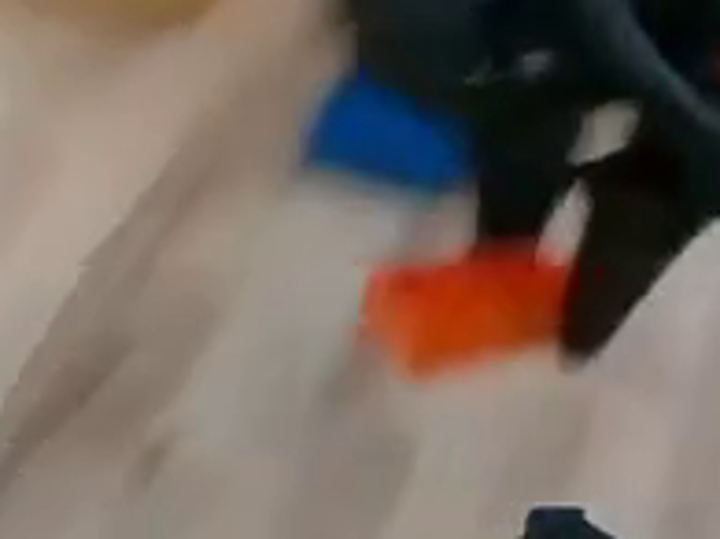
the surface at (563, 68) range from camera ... 322 mm
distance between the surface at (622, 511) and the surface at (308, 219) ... 169 mm
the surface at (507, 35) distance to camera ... 307 mm
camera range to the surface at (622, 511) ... 464 mm
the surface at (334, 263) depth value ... 502 mm
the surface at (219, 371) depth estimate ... 458 mm
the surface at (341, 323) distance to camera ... 485 mm
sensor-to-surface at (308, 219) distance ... 512 mm
